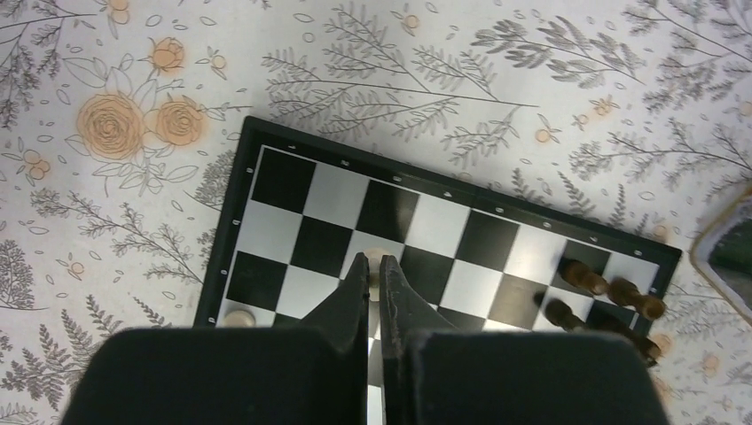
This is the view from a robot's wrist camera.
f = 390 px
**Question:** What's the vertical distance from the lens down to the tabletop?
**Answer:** 24 centimeters

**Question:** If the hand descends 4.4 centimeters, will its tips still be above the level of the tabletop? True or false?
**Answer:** true

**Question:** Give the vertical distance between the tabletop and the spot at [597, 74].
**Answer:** 0 centimeters

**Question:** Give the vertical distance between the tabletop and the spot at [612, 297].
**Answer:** 2 centimeters

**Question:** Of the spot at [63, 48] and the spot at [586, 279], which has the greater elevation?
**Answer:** the spot at [586, 279]

